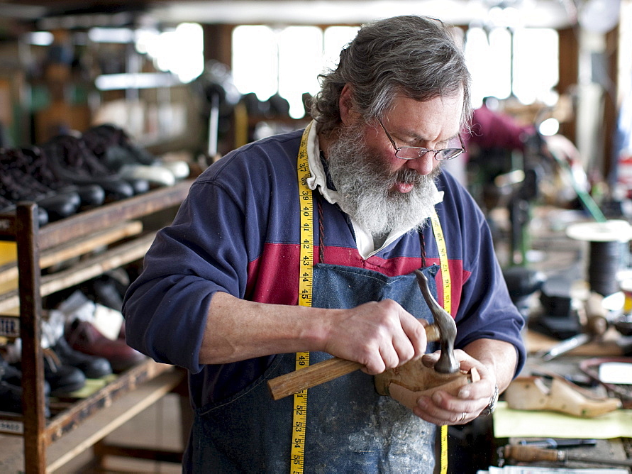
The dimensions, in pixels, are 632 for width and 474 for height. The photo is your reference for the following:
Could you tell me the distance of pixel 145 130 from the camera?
9642mm

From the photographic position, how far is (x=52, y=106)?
9307 mm

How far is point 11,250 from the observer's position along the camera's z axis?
3686 mm

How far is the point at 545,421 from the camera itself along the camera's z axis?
2.22 metres

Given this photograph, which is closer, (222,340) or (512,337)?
(222,340)

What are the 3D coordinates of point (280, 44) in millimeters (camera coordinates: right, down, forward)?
(-593, -3217, 12009)

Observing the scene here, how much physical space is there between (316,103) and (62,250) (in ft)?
3.94

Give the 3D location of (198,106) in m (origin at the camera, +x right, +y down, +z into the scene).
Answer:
(-1.49, -1.65, 9.07)

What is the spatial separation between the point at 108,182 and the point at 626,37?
8.34 meters

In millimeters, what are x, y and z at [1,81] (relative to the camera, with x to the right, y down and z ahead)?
(-3856, -1897, 8754)

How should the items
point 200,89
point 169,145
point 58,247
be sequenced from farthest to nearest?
point 169,145 > point 200,89 > point 58,247

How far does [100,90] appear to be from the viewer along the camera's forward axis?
990 cm

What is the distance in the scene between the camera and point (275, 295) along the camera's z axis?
1.68 m

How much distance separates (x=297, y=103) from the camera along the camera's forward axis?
12083 millimetres

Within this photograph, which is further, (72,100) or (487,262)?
(72,100)

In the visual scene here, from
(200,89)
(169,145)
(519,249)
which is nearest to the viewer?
(519,249)

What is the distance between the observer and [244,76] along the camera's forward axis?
40.0 ft

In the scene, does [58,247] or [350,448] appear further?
[58,247]

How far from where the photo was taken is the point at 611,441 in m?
2.11

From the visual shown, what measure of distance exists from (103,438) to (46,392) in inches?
64.0

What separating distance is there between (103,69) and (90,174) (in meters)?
6.54

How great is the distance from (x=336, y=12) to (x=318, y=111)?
30.8 feet

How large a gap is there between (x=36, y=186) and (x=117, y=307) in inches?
30.0
